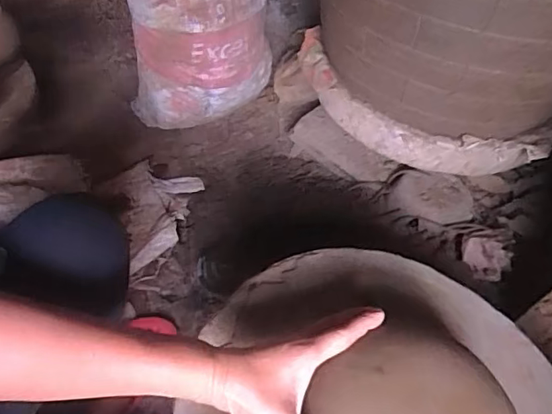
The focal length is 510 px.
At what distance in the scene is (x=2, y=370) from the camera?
33.0 centimetres

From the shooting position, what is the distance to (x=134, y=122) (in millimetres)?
1061

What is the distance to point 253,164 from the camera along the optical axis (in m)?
1.018

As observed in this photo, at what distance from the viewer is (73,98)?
1090 mm

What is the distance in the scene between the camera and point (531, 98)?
25.82 inches

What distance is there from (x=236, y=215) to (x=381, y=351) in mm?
537

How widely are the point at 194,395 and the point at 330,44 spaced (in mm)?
536

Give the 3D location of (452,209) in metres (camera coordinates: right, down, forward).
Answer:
(0.261, -0.003, 0.816)

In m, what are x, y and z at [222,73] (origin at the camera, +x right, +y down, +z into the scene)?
(-0.105, -0.258, 0.948)

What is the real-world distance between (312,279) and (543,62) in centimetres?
36.1

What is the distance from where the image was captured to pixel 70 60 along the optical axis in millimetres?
1204

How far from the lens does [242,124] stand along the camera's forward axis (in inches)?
42.62

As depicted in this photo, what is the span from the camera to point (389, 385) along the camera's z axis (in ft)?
1.300

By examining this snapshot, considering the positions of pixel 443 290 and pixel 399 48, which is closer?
pixel 443 290

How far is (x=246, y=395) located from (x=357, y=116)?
1.645ft

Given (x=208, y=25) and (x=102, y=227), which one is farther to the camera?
(x=208, y=25)

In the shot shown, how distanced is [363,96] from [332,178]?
0.708ft

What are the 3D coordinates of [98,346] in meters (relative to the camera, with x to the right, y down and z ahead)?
(-0.126, 0.096, 0.365)

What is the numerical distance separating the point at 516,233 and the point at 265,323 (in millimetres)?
462

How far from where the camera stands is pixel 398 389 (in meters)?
0.394

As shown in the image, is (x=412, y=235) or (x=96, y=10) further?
(x=96, y=10)

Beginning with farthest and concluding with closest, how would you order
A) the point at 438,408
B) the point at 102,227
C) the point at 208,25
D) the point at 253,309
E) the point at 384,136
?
the point at 208,25, the point at 384,136, the point at 253,309, the point at 102,227, the point at 438,408

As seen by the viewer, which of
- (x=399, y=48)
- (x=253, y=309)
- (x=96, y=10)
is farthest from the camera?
(x=96, y=10)
